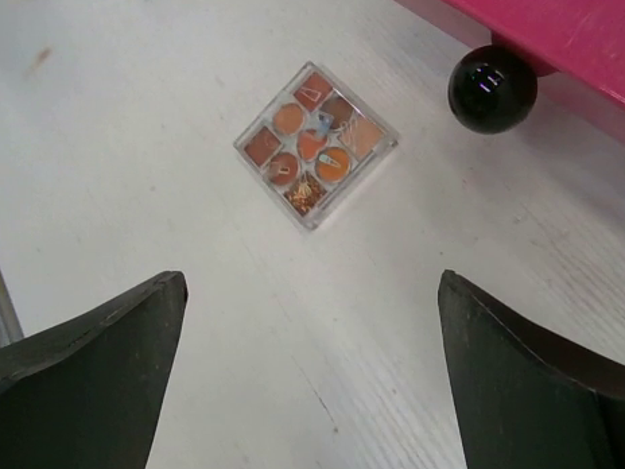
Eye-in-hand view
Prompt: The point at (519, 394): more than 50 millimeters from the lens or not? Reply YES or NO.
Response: YES

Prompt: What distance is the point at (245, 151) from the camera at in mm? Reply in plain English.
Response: The estimated depth of the point at (245, 151) from the camera is 308 millimeters.

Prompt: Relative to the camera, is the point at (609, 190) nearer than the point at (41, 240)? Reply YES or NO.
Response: YES

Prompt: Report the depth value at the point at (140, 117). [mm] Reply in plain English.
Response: From the lens, the point at (140, 117) is about 353 millimeters away.

